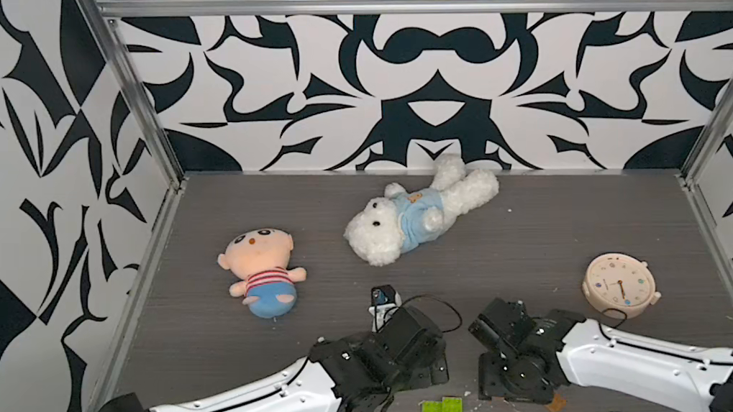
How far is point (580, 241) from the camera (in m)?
1.12
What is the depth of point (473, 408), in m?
0.89
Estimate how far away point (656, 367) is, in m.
0.53
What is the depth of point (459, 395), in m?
0.89
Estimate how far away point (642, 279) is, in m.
1.02
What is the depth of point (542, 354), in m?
0.64
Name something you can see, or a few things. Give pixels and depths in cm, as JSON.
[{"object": "lime green 2x2 lego brick", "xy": [454, 407], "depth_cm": 86.8}, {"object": "plush doll striped shirt", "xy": [262, 257], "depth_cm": 98.9}, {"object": "white teddy bear blue shirt", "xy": [383, 229], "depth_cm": 102.0}, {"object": "pink round toy clock", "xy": [614, 282], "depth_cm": 101.7}]
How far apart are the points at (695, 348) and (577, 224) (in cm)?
61.3
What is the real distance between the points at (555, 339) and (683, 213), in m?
0.74
